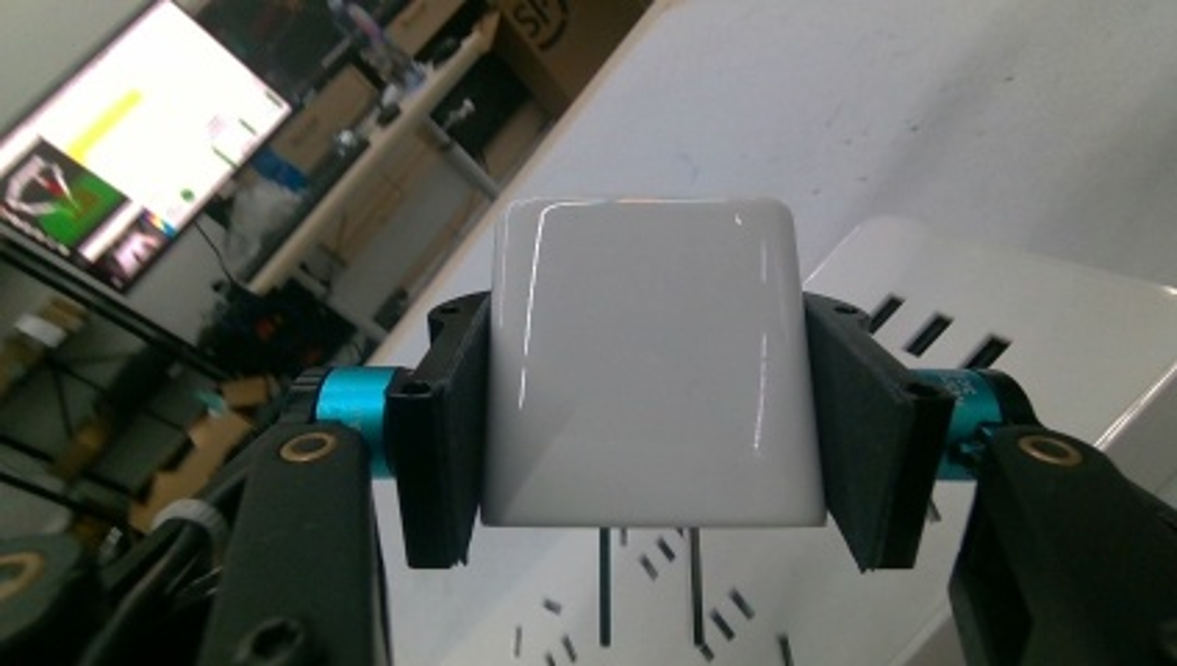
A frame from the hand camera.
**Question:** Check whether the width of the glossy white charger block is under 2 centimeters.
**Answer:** nope

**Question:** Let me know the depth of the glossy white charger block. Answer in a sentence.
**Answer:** The depth of the glossy white charger block is 7.4 centimeters.

